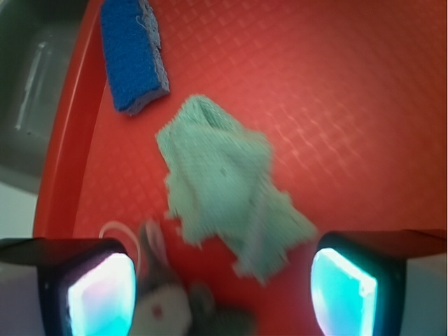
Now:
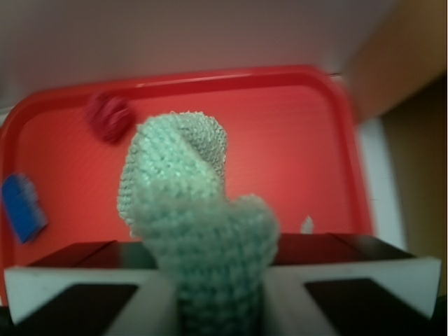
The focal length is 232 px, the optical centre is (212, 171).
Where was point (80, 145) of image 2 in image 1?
out of view
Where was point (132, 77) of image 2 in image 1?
out of view
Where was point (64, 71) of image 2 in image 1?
out of view
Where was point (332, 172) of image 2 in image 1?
out of view
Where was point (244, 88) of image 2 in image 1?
out of view
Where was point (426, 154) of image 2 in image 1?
out of view
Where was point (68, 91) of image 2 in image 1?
out of view
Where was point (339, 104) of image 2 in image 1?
out of view
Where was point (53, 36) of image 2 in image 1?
out of view
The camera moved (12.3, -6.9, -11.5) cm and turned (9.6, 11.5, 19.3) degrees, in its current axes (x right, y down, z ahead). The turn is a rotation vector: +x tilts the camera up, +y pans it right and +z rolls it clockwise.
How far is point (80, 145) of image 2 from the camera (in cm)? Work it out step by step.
In image 1: out of view, so can't triangulate
Depth by eye ≈ 26.5 cm
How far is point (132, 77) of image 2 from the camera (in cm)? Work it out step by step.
In image 1: out of view, so can't triangulate
Depth by eye ≈ 25.9 cm
